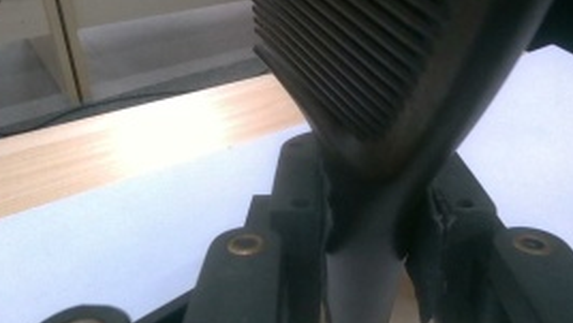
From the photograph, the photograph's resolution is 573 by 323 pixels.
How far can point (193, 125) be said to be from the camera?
368 mm

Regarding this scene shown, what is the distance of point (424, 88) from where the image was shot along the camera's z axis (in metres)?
0.061

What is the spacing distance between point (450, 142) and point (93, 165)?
0.302m

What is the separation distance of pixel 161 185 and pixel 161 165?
47 mm

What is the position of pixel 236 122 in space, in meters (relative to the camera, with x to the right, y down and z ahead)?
(-0.039, -0.031, 0.374)

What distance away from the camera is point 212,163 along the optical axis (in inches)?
11.96

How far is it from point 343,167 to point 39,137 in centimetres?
32.0

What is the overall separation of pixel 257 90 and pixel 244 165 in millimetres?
126

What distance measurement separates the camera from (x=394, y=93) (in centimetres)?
6.6

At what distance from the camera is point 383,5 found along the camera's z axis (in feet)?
0.200

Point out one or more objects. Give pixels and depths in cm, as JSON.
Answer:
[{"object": "dark comb", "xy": [390, 24], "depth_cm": 6.1}]

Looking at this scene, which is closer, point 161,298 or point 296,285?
point 296,285

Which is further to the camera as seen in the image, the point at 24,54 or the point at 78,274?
the point at 24,54

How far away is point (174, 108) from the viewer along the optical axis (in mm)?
383

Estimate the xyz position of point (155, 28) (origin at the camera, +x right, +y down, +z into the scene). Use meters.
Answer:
(-0.475, -0.482, 1.701)

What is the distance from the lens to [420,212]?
8.5 cm

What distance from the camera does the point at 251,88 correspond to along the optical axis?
1.357 feet

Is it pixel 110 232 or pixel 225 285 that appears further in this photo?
pixel 110 232
